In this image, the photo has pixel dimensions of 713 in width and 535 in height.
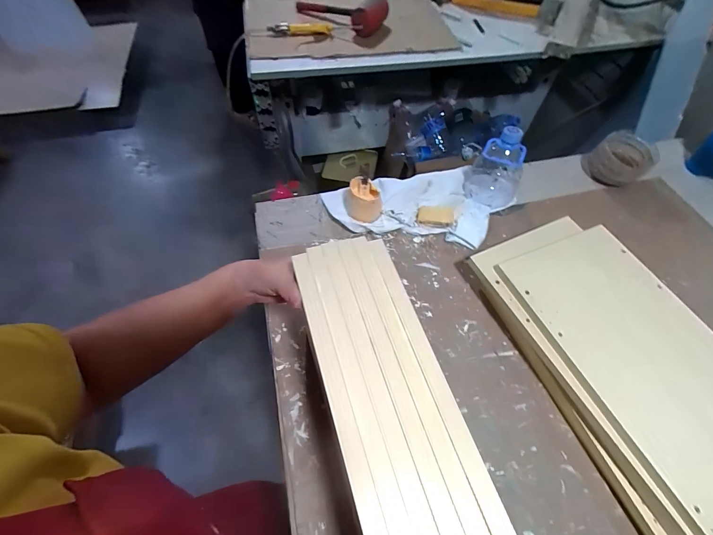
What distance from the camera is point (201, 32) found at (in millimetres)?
2050

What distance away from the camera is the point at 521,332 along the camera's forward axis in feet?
1.46

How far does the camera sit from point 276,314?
48.3cm

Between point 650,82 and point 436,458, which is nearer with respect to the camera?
point 436,458

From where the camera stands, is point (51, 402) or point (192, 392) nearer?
point (51, 402)

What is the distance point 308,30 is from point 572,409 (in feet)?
3.91

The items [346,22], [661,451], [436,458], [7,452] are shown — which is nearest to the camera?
[7,452]

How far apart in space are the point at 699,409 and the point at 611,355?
0.10 m

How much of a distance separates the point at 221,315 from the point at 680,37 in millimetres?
1626

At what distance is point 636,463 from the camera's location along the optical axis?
358 mm

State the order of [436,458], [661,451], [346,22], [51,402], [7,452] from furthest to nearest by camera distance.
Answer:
1. [346,22]
2. [661,451]
3. [51,402]
4. [436,458]
5. [7,452]

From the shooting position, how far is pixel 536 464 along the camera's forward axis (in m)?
0.40

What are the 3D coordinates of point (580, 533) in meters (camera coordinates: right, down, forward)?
(0.250, 0.297, 0.362)

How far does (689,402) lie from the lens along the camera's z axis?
0.39 m

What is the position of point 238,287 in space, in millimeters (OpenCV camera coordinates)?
(-123, 21, 337)

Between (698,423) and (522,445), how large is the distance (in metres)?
0.19

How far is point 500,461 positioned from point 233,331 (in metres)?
1.20

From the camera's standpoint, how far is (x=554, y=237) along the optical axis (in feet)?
1.65

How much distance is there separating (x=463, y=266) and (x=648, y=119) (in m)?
1.29

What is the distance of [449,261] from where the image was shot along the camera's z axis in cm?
55.1

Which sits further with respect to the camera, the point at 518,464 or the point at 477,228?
the point at 477,228

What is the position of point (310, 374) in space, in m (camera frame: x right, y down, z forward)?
(-0.062, 0.145, 0.441)

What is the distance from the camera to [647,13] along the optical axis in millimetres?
1111
